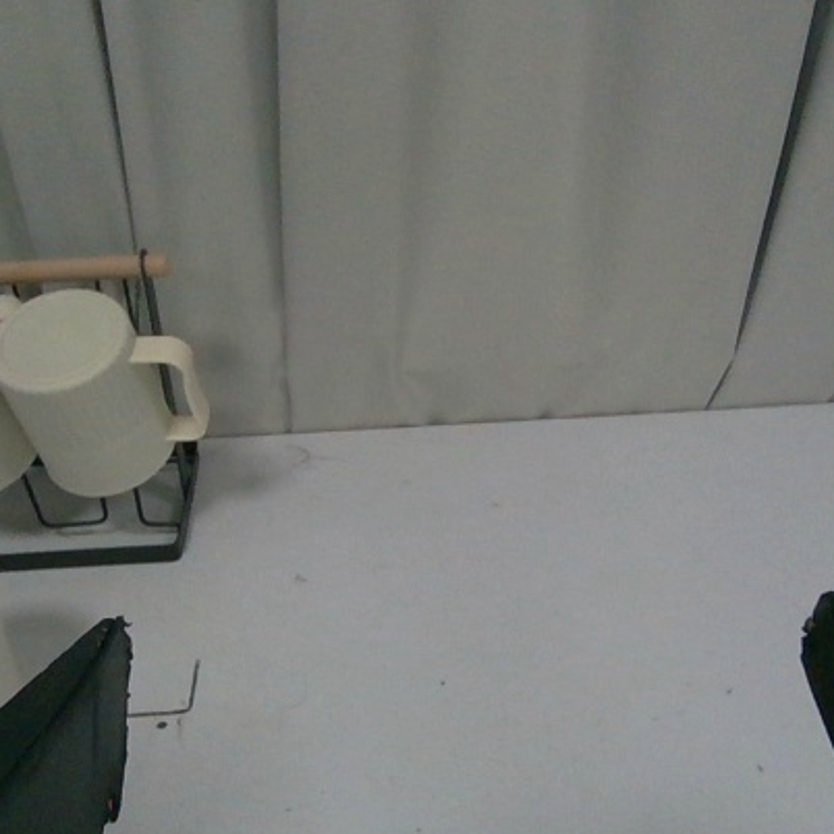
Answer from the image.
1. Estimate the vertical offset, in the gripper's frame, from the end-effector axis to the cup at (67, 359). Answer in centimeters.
Down: 10.8 centimetres
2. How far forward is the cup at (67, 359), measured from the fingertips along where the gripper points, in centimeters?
31.0 centimetres
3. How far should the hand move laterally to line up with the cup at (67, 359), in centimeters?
Left: 16.2 centimetres
